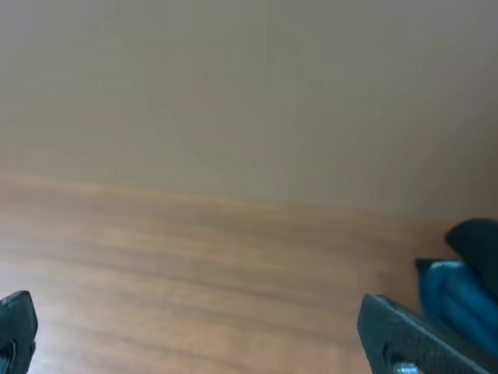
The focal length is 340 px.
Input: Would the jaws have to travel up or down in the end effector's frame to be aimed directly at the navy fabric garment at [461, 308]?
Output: Move the gripper down.
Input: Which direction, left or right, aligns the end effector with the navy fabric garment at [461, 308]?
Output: right
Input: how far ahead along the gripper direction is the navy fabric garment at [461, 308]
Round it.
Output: 16 centimeters along the approach axis.
